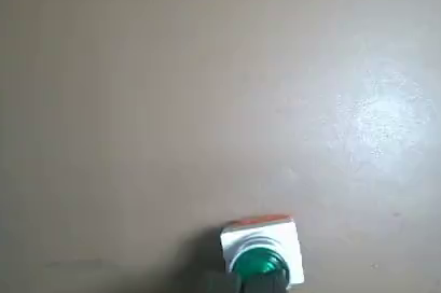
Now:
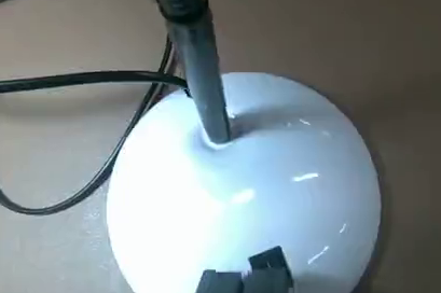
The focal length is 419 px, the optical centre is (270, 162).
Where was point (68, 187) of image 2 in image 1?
out of view
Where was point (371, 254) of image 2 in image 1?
out of view
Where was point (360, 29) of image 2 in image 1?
out of view
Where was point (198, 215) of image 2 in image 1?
out of view
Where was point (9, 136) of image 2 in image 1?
out of view
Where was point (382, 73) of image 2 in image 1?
out of view
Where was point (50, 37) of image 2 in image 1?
out of view
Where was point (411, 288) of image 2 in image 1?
out of view
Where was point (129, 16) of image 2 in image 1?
out of view
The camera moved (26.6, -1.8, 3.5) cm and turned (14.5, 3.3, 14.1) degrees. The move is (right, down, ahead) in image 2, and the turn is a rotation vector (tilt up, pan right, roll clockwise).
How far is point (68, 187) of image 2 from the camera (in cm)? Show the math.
In image 1: out of view, so can't triangulate
Depth ≈ 22.0 cm
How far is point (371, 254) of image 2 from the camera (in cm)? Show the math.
In image 1: out of view, so can't triangulate
Depth ≈ 21.1 cm
